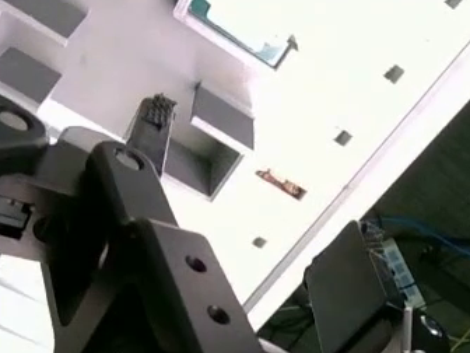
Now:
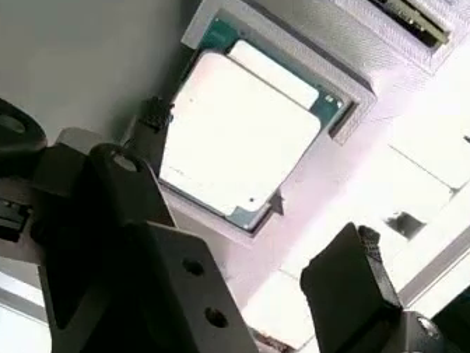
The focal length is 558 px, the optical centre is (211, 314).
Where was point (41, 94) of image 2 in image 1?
out of view
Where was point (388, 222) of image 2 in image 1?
[374, 69]
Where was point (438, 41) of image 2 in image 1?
out of view
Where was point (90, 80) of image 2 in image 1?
out of view
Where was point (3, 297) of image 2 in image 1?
hidden
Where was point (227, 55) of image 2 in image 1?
out of view
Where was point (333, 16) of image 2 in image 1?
out of view
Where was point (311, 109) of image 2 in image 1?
out of view
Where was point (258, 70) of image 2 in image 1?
out of view
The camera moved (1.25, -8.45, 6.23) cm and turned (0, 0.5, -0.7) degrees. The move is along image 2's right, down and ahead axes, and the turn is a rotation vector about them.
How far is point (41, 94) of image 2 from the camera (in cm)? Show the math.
Same point in image 1: out of view, so can't triangulate
Depth by eye ≈ 17.5 cm
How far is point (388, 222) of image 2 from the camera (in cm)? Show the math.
Same point in image 1: (374, 69)
Lens distortion: small
Without the rotation = (374, 69) rotated by (0, -0.5, 0.7) degrees = (372, 72)
Parallax in y = 72 - 222 = -150 px
Pixels from centre = 72 - 314 = -242 px
Depth = (focal length × move down - pixels from centre × move ahead) / parallax = (558 × (-8.45) - (-242) × 6.23) / (-150) = (-4715.1 - (-1507.66)) / (-150) = -3207.44 / (-150) = 21.4 cm
